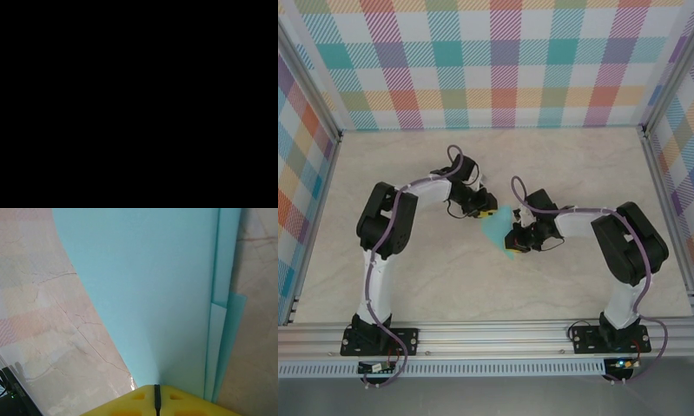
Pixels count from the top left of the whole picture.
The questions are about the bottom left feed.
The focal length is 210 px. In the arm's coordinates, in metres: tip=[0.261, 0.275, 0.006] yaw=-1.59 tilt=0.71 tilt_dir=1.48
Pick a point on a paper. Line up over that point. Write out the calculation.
Paper: pixel (147, 284)
Spot straight below the gripper: (161, 394)
Error right in the image ~ -0.005 m
Error up in the image ~ 0.050 m
Image right, in the arm's axes = (cos(yaw), sin(yaw)) = (cos(-1.59), sin(-1.59)) = (-0.019, -1.000)
Image up, in the arm's axes = (-sin(yaw), cos(yaw)) = (1.000, -0.019)
Move = error right * image right + error up * image up = -0.005 * (-0.019, -1.000) + 0.050 * (1.000, -0.019) = (0.050, 0.004) m
Target = tip + move = (0.261, 0.275) + (0.050, 0.004) = (0.311, 0.279) m
Length of the move = sqrt(0.050**2 + 0.004**2) = 0.050 m
Lined up already (within 0.02 m)? 0.050 >= 0.02, so no
